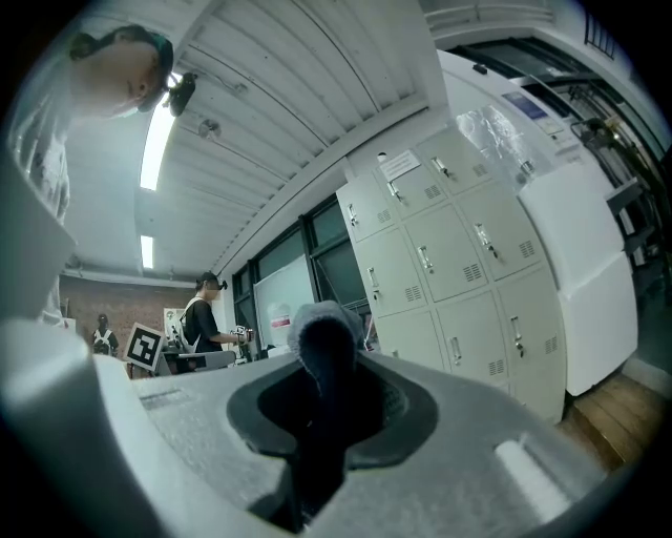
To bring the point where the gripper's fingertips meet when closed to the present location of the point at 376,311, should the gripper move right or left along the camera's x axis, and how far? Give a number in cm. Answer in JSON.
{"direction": "right", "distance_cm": 22.2}

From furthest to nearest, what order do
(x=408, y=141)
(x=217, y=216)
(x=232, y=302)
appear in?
1. (x=232, y=302)
2. (x=217, y=216)
3. (x=408, y=141)

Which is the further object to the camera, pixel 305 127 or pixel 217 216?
pixel 217 216

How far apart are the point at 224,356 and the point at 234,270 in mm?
4004

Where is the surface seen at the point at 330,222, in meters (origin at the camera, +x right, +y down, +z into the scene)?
(-0.093, -0.688, 2.229)

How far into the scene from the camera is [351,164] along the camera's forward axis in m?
1.612

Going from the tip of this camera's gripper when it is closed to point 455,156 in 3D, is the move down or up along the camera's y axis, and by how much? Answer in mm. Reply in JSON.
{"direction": "up", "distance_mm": 683}

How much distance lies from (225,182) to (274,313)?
181.8cm

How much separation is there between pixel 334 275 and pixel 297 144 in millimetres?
1678

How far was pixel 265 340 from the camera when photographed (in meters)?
2.708

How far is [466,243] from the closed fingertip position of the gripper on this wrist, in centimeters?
81.0

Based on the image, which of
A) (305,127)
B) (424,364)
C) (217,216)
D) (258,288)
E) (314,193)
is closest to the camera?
(424,364)

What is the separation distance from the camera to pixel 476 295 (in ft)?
1.855

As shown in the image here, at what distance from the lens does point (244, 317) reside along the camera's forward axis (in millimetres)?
3228

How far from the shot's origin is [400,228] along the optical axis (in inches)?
31.53

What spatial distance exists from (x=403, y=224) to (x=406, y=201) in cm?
13.8

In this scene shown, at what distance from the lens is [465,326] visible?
574 millimetres

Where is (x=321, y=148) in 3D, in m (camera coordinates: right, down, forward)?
(-0.184, -1.503, 1.679)

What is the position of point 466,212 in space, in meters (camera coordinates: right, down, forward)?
(0.627, -0.275, 0.613)

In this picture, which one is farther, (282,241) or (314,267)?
(282,241)

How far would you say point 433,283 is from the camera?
2.242 feet

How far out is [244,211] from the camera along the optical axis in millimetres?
2291

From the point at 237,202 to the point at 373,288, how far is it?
2.374 m

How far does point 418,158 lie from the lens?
0.762m

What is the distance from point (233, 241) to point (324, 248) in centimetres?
220.9

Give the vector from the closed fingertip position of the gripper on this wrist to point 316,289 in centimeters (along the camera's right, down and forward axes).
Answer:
(-24.7, 19.5, 187.4)

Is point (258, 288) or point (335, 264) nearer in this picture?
point (335, 264)
